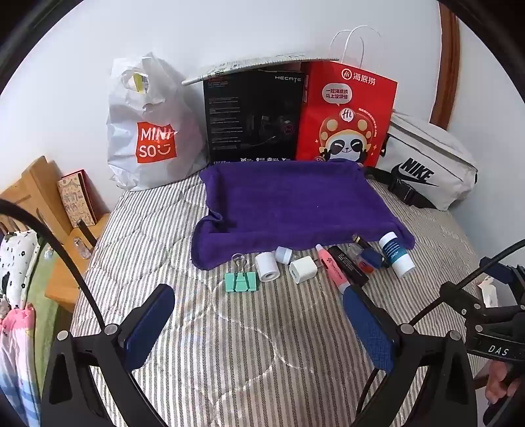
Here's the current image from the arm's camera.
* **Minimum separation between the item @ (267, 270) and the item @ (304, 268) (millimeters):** 16 millimeters
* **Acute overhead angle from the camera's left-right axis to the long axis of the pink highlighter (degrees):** 69 degrees
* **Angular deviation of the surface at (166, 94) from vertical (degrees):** 19 degrees
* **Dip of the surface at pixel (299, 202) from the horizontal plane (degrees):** 0 degrees
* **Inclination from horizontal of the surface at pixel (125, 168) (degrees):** 84 degrees
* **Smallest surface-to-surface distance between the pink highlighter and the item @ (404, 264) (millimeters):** 88 millimeters
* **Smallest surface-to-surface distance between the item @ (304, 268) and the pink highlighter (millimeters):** 24 millimeters
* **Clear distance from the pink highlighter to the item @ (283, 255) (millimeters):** 46 millimeters
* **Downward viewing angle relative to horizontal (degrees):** 43 degrees
